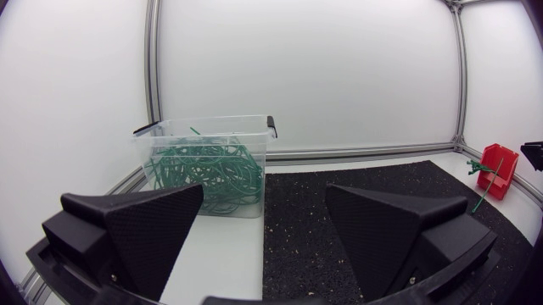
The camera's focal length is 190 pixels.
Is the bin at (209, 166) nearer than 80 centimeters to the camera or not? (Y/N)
Y.
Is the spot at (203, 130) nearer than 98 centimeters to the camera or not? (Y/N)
Y.
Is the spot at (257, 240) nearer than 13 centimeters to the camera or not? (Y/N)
N.
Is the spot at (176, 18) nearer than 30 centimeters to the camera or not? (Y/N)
N.
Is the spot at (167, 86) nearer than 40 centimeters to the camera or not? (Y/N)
N.
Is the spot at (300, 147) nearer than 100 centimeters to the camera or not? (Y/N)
Y.
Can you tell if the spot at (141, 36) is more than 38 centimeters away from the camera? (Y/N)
Y.
